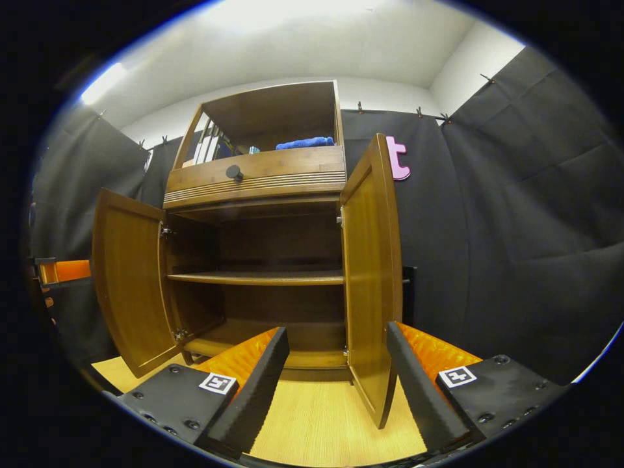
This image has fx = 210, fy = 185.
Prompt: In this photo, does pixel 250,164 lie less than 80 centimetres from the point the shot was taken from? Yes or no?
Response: Yes

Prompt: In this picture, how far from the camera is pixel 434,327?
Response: I'd say 82.8 centimetres.

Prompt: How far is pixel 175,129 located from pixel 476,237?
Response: Estimated: 254.9 centimetres.

